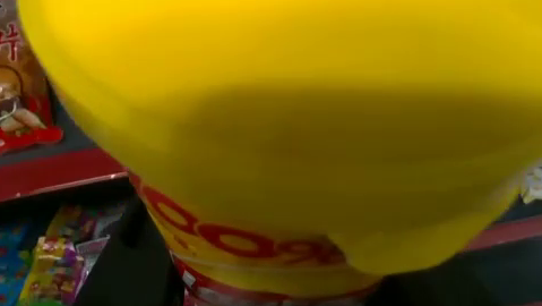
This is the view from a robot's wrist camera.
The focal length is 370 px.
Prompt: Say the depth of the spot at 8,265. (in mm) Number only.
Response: 712

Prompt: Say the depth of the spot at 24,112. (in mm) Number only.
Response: 369

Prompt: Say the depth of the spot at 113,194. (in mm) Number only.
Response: 837

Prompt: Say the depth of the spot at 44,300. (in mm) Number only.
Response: 663

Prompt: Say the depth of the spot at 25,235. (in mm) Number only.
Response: 767

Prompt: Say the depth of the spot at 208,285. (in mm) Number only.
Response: 69

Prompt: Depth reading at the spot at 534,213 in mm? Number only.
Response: 741

